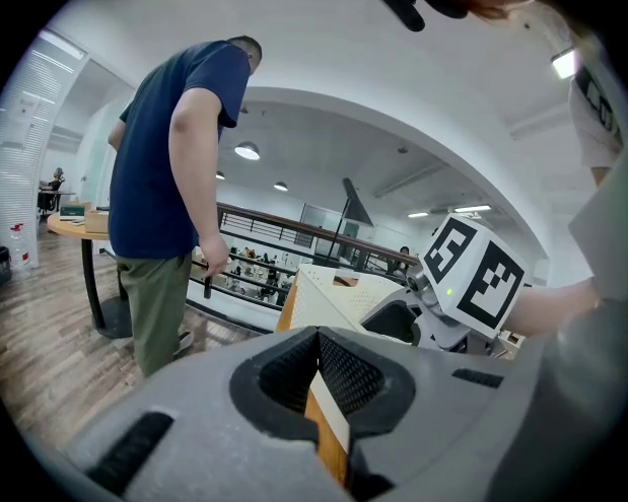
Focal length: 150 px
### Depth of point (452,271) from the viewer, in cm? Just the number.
8.5

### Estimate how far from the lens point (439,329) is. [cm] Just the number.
9.4

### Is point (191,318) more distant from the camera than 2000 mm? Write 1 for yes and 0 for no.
0

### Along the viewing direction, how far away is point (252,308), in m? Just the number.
1.366

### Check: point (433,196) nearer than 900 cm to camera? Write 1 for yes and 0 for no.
1

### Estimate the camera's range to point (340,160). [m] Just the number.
3.941

